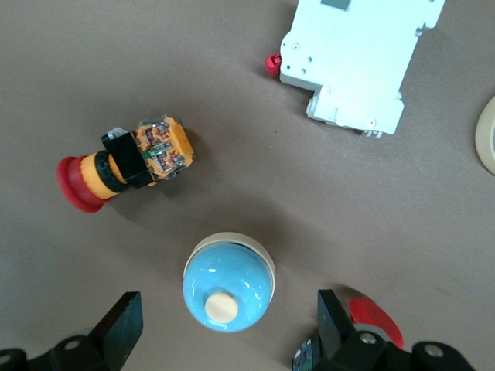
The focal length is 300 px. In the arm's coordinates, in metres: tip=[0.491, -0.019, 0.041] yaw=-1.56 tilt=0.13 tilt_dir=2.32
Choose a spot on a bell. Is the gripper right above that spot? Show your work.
Bell: pixel (227, 283)
Where the gripper would land: (233, 281)
Offset right in the picture ~ -0.004 m
Offset up in the picture ~ -0.002 m
Picture right, in the arm's axes = (cos(yaw), sin(yaw)) = (cos(-1.56), sin(-1.56)) = (0.011, -1.000)
Picture up, in the arm's axes = (-sin(yaw), cos(yaw)) = (1.000, 0.011)
Move = offset right * picture right + offset up * picture up = -0.004 * (0.011, -1.000) + (-0.002) * (1.000, 0.011) = (-0.002, 0.004) m
New position = tip + move = (0.491, -0.019) + (-0.002, 0.004) = (0.489, -0.015) m
Length of the move = sqrt((-0.002)**2 + 0.004**2) = 0.004 m
Lined up (within 0.02 m)? 0.004 < 0.02, so yes
